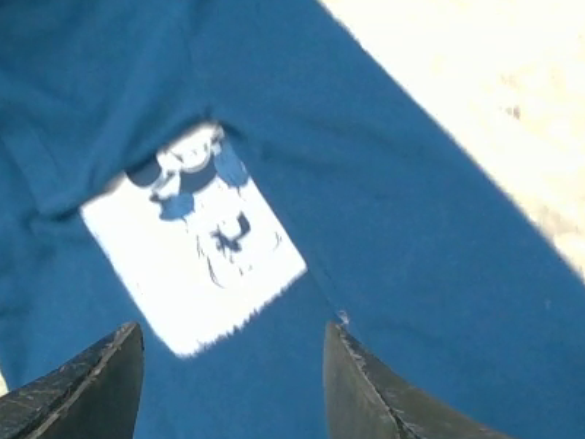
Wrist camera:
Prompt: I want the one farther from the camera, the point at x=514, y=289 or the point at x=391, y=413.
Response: point at x=514, y=289

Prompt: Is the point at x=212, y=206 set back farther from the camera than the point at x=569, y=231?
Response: yes

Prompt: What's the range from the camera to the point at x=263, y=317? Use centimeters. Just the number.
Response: 32.3

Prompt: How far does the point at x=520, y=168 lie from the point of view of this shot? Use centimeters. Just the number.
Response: 30.2

